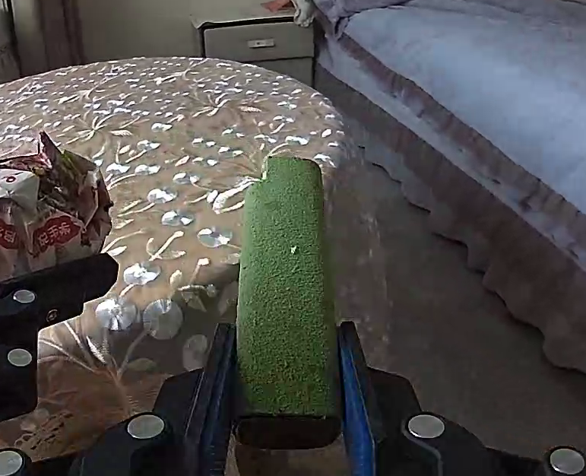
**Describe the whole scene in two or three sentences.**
A dark gripper holds a long green object with a rough-looking surface beside a round table with a floral cover. A crumpled red and white wrapper is at the left edge. A bed with a pale blue cover is on the right, and a cabinet stands in the background.

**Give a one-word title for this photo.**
Bedroom

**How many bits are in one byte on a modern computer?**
Eight bits

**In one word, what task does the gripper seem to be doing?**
Grasping

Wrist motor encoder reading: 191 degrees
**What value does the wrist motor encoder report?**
191 degrees

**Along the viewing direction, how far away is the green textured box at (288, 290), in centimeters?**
11.7 cm.

